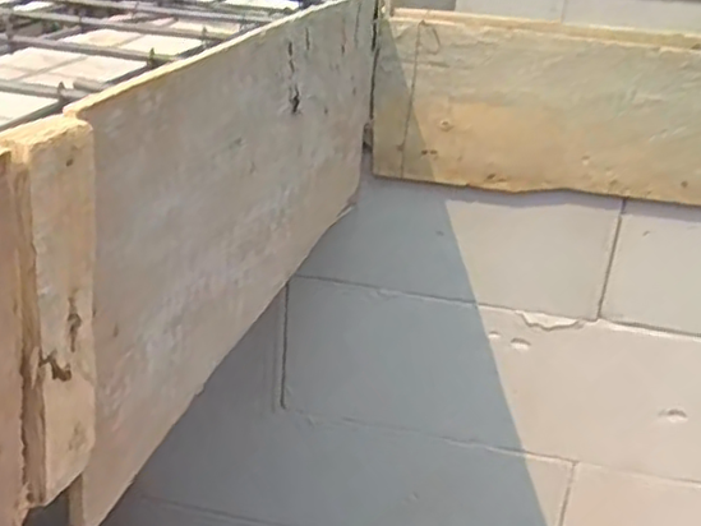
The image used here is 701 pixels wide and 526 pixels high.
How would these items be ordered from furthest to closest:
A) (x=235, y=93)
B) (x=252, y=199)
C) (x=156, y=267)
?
(x=252, y=199) → (x=235, y=93) → (x=156, y=267)

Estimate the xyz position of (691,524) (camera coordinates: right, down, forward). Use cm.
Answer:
(41.6, 31.9, 102.4)

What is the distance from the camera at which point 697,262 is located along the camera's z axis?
95.4cm

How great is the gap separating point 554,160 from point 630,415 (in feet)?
1.121

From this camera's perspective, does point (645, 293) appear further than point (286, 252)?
Yes

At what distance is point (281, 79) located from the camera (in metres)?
0.579

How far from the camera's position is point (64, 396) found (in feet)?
1.039

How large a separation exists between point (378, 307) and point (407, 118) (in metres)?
0.243

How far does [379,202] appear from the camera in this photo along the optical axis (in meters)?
0.994

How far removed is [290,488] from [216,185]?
78.9cm

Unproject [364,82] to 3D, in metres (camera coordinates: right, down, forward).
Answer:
(0.015, -0.194, 0.885)

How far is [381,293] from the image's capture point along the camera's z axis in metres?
1.032

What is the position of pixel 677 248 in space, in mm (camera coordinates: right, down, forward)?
(371, -17, 952)

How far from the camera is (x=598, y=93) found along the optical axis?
3.053ft

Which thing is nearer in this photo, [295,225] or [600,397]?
[295,225]

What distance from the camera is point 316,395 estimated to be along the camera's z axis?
110.2cm

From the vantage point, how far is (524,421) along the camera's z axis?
1064mm

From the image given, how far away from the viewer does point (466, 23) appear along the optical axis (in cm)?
92.2

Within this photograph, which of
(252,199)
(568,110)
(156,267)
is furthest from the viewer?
(568,110)

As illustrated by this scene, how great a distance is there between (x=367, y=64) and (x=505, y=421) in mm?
487

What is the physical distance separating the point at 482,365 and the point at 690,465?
329 mm

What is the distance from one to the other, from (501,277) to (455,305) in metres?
0.070
